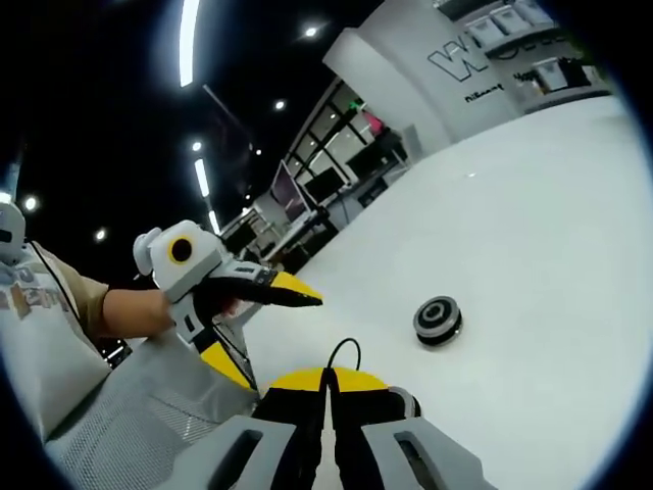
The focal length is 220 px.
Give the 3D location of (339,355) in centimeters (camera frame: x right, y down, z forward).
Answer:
(1.1, 10.8, 22.3)

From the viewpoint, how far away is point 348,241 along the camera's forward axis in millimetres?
593

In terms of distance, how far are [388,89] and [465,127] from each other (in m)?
0.829

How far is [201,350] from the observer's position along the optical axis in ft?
0.447

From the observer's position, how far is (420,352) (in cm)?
15.6

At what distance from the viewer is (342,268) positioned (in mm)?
444

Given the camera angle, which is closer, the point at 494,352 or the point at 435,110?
the point at 494,352

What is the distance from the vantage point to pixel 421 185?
57.6cm

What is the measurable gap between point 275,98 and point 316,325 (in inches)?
122.59

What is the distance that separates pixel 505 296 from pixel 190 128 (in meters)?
2.861

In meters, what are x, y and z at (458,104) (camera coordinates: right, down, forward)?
(1.121, -1.342, 1.253)

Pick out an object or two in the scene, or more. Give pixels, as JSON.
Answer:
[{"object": "ring", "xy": [349, 342]}]

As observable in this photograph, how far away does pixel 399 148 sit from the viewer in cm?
198.8

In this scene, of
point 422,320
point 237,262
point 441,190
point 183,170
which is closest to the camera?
point 422,320

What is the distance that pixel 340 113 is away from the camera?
9.191 ft

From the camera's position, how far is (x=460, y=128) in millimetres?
1367

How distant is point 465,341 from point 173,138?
2.871 metres

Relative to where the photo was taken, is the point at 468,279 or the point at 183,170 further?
the point at 183,170
